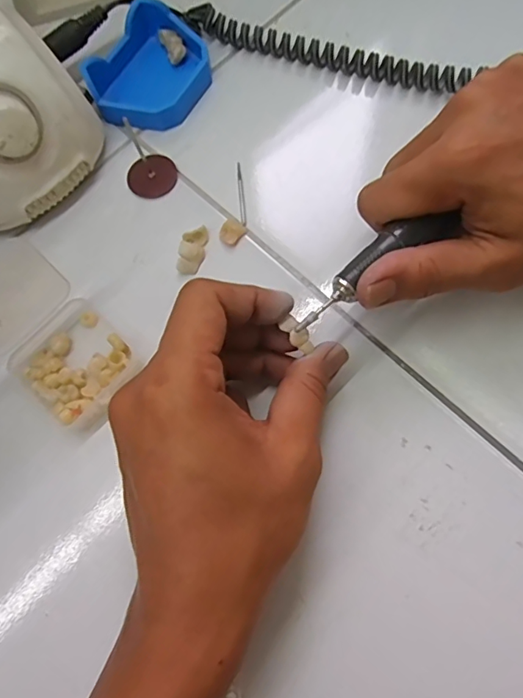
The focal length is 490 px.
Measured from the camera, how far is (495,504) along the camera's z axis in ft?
0.764

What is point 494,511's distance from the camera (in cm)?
23.2

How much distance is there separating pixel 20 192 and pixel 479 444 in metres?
0.281

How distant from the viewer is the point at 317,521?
9.23 inches

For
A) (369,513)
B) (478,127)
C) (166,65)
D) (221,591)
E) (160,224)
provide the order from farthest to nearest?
(166,65) → (160,224) → (369,513) → (478,127) → (221,591)

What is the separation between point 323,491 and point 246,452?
7.5 centimetres

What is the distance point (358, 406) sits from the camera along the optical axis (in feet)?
0.828

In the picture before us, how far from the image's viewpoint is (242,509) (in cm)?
17.7

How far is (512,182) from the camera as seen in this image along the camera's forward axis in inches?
7.98

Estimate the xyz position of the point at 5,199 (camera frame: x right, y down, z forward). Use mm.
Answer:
(-143, -83, 274)

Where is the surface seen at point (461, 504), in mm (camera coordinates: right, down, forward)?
(97, 76, 234)

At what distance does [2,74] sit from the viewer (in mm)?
249

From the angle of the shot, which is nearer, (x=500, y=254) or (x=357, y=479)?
(x=500, y=254)

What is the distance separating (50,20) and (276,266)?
251 mm

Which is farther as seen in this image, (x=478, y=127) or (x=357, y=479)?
(x=357, y=479)

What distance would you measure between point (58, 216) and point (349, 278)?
186 millimetres

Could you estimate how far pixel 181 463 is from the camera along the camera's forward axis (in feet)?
0.571

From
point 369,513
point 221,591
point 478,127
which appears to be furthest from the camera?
point 369,513

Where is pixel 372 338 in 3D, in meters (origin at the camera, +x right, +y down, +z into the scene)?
(0.060, -0.006, 0.263)

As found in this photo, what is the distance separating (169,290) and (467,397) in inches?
6.79

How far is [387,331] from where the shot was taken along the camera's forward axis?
0.862 feet

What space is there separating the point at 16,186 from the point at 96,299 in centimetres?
7.5
